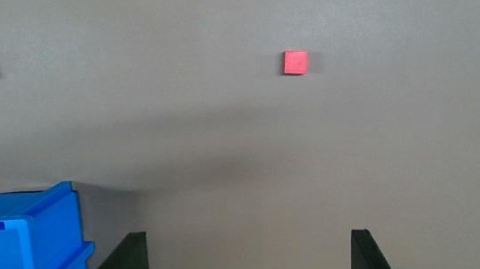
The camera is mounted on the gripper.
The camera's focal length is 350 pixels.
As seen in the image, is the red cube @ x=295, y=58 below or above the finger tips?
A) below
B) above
B
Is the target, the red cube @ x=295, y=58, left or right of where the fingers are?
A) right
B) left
A
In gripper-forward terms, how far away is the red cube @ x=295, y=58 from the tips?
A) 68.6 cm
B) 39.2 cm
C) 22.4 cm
B
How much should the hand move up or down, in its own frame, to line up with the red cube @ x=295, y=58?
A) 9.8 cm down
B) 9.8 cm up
B
